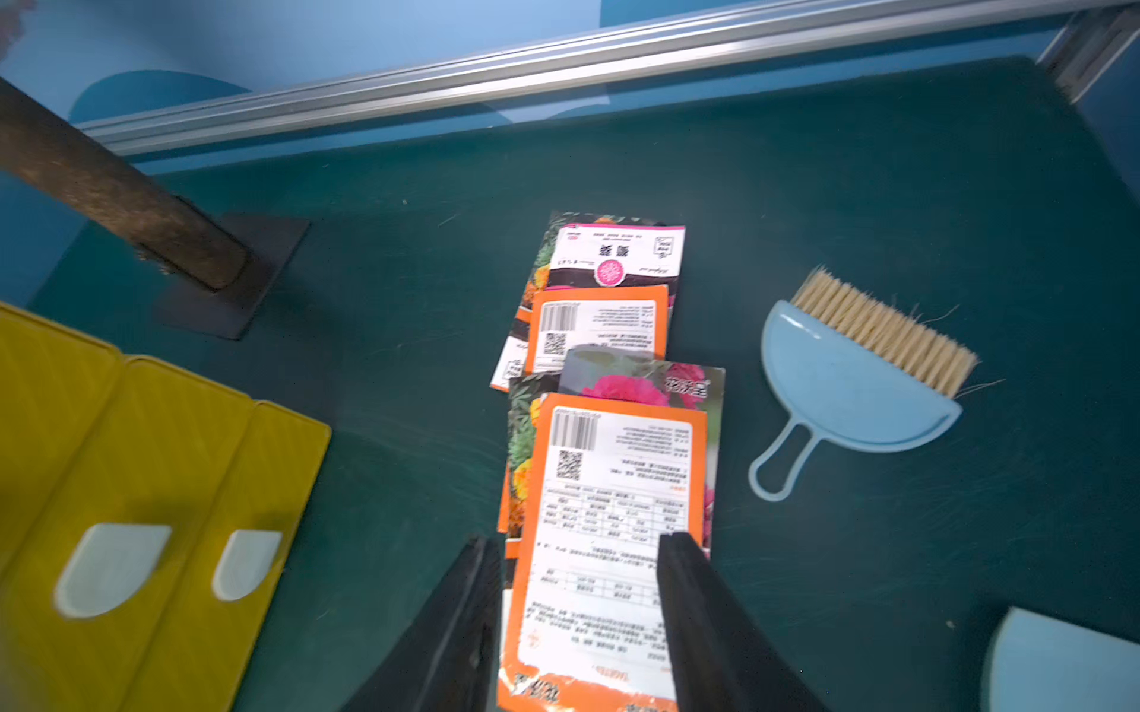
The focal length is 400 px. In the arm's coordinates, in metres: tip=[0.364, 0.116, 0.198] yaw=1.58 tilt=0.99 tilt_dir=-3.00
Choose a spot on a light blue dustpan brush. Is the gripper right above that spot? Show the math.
Light blue dustpan brush: at (857, 383)
Going straight down, the gripper lands at: (634, 580)
Gap right in the picture ~ 0.159 m
Gap up in the picture ~ 0.111 m
Picture right, in the arm's axes = (cos(yaw), sin(yaw)) = (cos(1.58), sin(1.58)) = (-0.009, 1.000)
Picture up, in the arm's axes = (-sin(yaw), cos(yaw)) = (-1.000, -0.009)
Move = gap right * picture right + gap up * picture up = 0.159 * (-0.009, 1.000) + 0.111 * (-1.000, -0.009) = (-0.112, 0.158) m
New position = tip + move = (0.364, 0.116) + (-0.112, 0.158) = (0.252, 0.274) m
Distance to move = sqrt((-0.112)**2 + 0.158**2) = 0.194 m
Lined up (within 0.02 m)? 0.194 >= 0.02, so no
